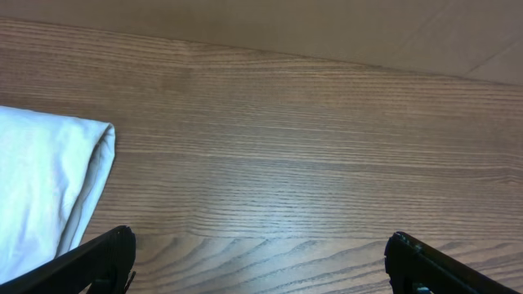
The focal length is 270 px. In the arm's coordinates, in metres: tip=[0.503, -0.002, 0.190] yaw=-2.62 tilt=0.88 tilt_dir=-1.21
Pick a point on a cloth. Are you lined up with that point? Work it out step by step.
Cloth: at (57, 148)
Where the gripper would land if lowered vertically: (226, 255)
Offset right in the picture ~ -0.157 m
Offset up in the picture ~ 0.084 m
Picture right, in the arm's axes = (cos(yaw), sin(yaw)) = (cos(-2.62), sin(-2.62)) = (-0.867, -0.498)
Picture up, in the arm's axes = (-sin(yaw), cos(yaw)) = (0.498, -0.867)
Move = offset right * picture right + offset up * picture up = -0.157 * (-0.867, -0.498) + 0.084 * (0.498, -0.867) = (0.178, 0.005) m
Goal = tip + move = (0.503, -0.002) + (0.178, 0.005) = (0.681, 0.003) m
Length of the move = sqrt(0.178**2 + 0.005**2) = 0.178 m
Lined up (within 0.02 m)? 0.178 >= 0.02, so no
